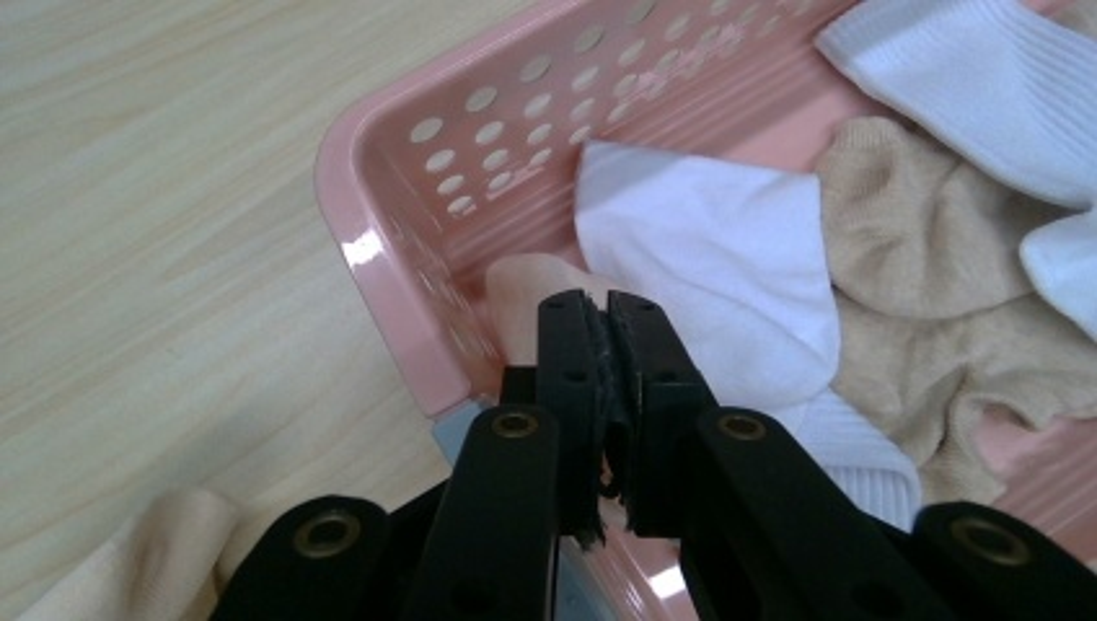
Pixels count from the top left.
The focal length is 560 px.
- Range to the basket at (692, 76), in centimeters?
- Relative to the camera, the basket at (692, 76) sits at a depth of 19.2 cm.
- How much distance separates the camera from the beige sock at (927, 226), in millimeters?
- The range from the camera to the beige sock at (927, 226) is 182 mm.
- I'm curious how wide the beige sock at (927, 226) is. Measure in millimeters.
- The real width of the beige sock at (927, 226) is roughly 71 mm.
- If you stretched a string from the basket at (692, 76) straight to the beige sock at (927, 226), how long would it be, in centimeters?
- The straight-line distance between the basket at (692, 76) and the beige sock at (927, 226) is 9.2 cm.
